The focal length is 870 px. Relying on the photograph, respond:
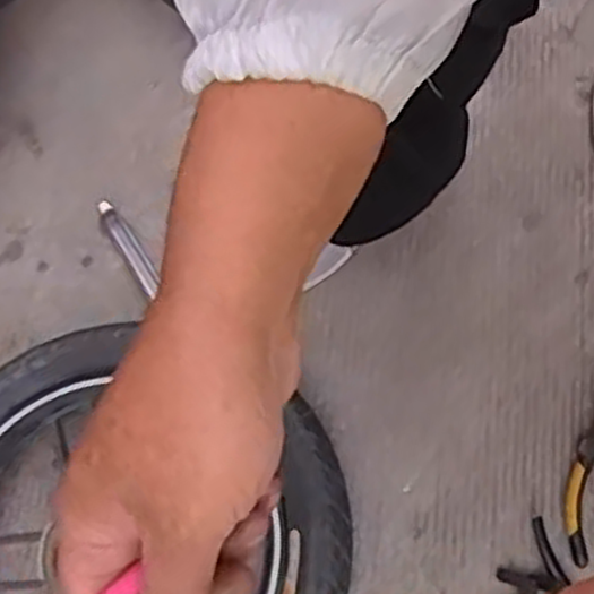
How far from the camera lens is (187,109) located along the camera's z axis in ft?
3.010

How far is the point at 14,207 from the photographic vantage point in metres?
0.877

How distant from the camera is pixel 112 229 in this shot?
85.8cm

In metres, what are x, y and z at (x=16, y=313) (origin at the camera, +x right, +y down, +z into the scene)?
(-0.257, 0.013, 0.853)

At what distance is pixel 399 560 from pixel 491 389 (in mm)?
163

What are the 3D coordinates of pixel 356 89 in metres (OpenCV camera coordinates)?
(0.020, -0.070, 0.290)

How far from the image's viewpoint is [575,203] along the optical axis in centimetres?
79.5

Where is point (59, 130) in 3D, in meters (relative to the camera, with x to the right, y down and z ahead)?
(-0.235, -0.169, 0.900)

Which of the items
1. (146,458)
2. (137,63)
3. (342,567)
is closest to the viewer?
(146,458)

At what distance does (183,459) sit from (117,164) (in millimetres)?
662

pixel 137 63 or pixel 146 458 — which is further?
pixel 137 63

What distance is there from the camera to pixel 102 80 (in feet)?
2.986

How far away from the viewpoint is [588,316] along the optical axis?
2.510 ft

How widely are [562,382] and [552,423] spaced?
3.7 cm

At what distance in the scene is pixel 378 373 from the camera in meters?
0.785

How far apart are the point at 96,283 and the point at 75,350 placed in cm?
10.5

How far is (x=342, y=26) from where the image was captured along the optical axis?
0.275 m

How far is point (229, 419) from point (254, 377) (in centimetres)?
1.5

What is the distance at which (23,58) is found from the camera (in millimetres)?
906

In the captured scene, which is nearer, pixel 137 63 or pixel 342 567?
pixel 342 567

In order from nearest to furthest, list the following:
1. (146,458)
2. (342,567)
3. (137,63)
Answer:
(146,458), (342,567), (137,63)

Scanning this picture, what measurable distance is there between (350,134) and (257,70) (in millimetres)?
40
